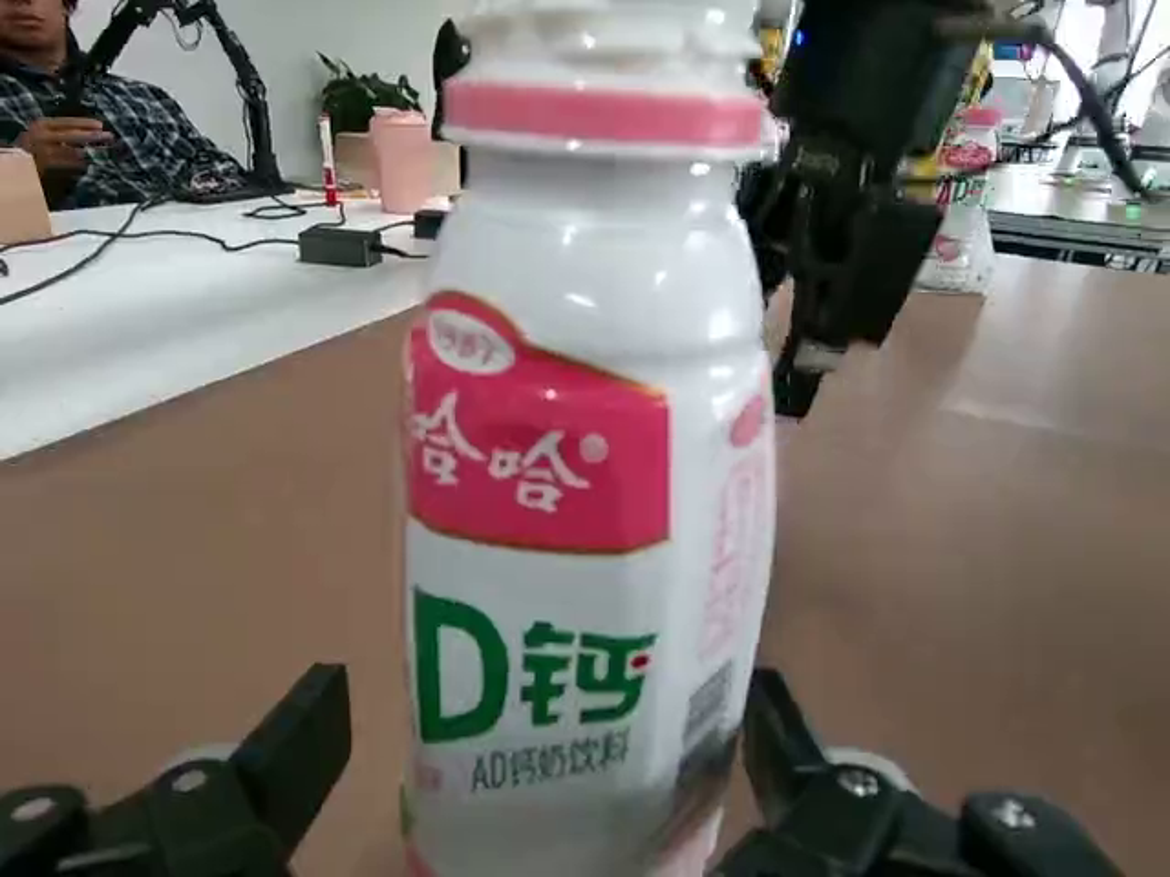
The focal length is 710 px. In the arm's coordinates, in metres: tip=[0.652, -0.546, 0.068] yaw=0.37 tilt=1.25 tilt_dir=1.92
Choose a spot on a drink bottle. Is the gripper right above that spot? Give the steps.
Drink bottle: pixel (585, 457)
Spot straight below the gripper: (543, 875)
Gap right in the image ~ 0.005 m
Gap up in the image ~ -0.045 m, ignoring height (the point only appears above the landing spot because of the viewpoint)
Image right, in the arm's axes = (cos(yaw), sin(yaw)) = (cos(0.37), sin(0.37)) = (0.932, 0.362)
Image up, in the arm's axes = (-sin(yaw), cos(yaw)) = (-0.362, 0.932)
Move = gap right * image right + gap up * image up = 0.005 * (0.932, 0.362) + (-0.045) * (-0.362, 0.932) = (0.021, -0.040) m
New position = tip + move = (0.652, -0.546) + (0.021, -0.040) = (0.673, -0.586) m
Length of the move = sqrt(0.021**2 + (-0.040)**2) = 0.045 m
Lined up (within 0.02 m)? 0.045 >= 0.02, so no
